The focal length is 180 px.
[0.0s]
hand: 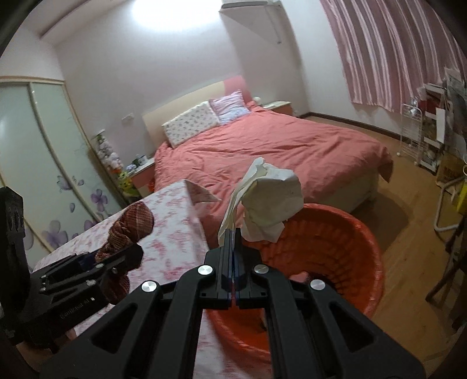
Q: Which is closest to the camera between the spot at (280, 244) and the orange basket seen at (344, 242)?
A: orange basket seen at (344, 242)
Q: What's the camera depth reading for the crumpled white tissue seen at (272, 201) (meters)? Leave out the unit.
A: 0.12
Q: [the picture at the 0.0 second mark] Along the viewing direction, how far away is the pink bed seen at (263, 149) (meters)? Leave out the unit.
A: 1.20
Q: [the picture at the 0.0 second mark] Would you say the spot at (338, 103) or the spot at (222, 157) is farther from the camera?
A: spot at (338, 103)
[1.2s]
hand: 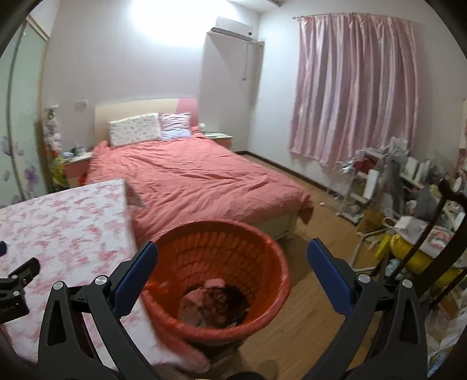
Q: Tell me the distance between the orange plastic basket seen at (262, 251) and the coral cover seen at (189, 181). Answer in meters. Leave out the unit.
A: 0.88
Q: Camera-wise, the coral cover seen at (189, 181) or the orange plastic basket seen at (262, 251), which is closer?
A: orange plastic basket
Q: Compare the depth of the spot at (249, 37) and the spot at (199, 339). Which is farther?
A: spot at (249, 37)
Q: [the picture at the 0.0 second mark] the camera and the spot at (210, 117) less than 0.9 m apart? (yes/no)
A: No
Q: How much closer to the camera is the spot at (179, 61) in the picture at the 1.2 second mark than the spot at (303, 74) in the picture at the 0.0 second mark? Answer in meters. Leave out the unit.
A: 0.40
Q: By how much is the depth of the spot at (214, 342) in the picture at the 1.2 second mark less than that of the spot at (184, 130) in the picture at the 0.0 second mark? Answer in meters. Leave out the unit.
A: 1.87
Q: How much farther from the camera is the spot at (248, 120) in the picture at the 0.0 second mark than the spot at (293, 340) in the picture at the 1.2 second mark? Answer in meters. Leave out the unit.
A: 1.27
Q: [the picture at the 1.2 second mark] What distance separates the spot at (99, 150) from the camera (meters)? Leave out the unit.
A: 1.57
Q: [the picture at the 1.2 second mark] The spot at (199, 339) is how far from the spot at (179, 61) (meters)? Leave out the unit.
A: 2.84
